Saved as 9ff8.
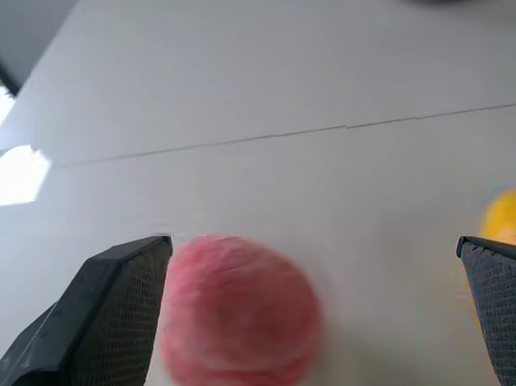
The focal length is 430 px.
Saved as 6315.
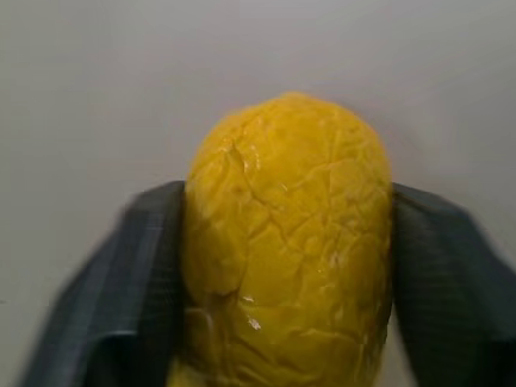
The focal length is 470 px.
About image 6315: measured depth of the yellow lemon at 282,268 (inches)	2.9
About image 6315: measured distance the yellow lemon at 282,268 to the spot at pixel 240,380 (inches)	0.7
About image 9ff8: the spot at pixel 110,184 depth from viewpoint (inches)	11.3
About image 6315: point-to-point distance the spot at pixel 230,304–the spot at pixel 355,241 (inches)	0.9
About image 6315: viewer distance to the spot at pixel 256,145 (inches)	3.2
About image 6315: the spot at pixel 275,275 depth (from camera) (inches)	2.9
